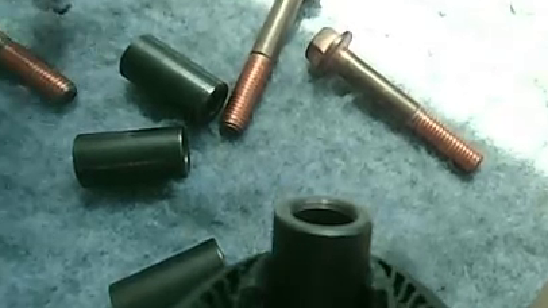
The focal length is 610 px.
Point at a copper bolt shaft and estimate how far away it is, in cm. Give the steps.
Location: (328, 54)
Opposite edges: (313, 40), (461, 138)
Span in pixels = √((461 - 313)² + (138 - 40)²) = 178 px
Real span ≈ 6.3 cm
Depth = focal length · real span / span in pixels = 610 · 6.3 / 178 = 21.6 cm
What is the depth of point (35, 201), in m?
0.200
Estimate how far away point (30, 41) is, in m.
0.222
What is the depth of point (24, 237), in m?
0.196
